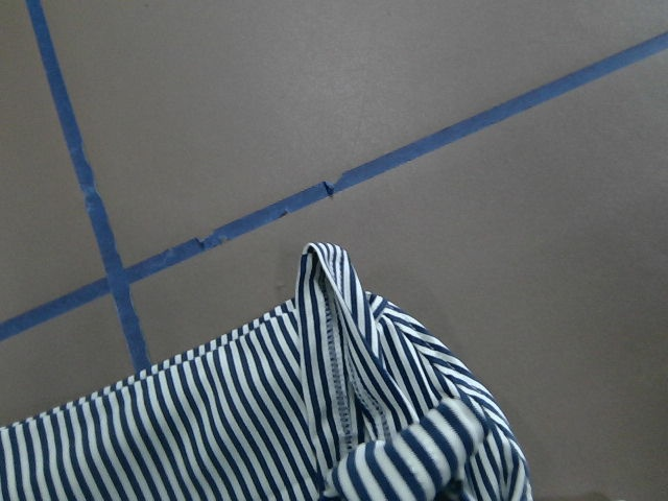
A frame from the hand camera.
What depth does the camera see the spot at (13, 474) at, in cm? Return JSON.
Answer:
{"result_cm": 22}
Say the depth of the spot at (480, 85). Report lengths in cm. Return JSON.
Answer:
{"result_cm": 29}
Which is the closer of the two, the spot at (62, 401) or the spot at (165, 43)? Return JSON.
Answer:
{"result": "spot at (62, 401)"}
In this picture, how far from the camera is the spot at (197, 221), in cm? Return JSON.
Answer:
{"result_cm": 27}
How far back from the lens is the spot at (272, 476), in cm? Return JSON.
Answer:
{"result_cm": 22}
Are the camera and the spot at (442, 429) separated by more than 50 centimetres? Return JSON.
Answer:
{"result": false}
